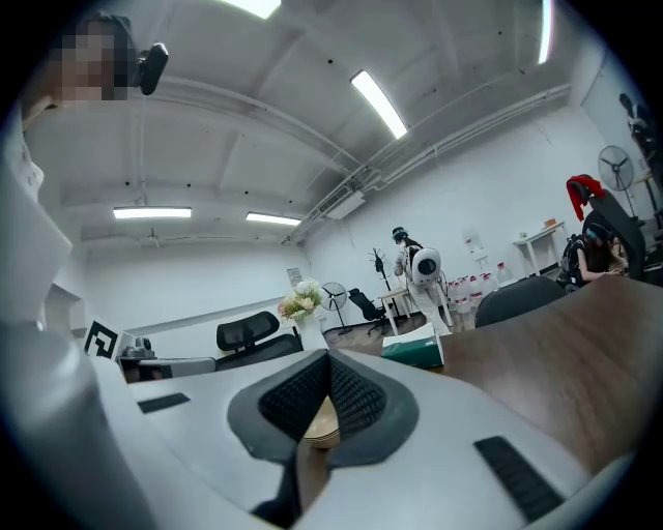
Depth of pixel (238, 246) from the viewer?
[1] 12 ft
[2] 7 ft
Answer: [1] 12 ft
How far from the camera would you say pixel (455, 210) is?
[1] 12 ft
[2] 19 ft
[3] 7 ft
[4] 5 ft
Answer: [3] 7 ft
From the camera's viewpoint, is pixel (436, 188) closer in than pixel (250, 287)?
[1] Yes
[2] No
Answer: [1] Yes
Quick check: how far is pixel (346, 284) from pixel (238, 246)?
[1] 9 ft
[2] 3 ft
[3] 5 ft
[4] 2 ft
Answer: [1] 9 ft
Depth estimate for pixel (346, 284), please.
[1] 13 ft
[2] 29 ft
Answer: [1] 13 ft
Tell me how far into the scene pixel (448, 176) sits, measured from the camera.
[1] 2 ft
[2] 4 ft
[3] 7 ft
[4] 14 ft
Answer: [3] 7 ft
Find the distance between pixel (436, 188) and pixel (313, 306).
[1] 21 ft
[2] 11 ft
Answer: [2] 11 ft
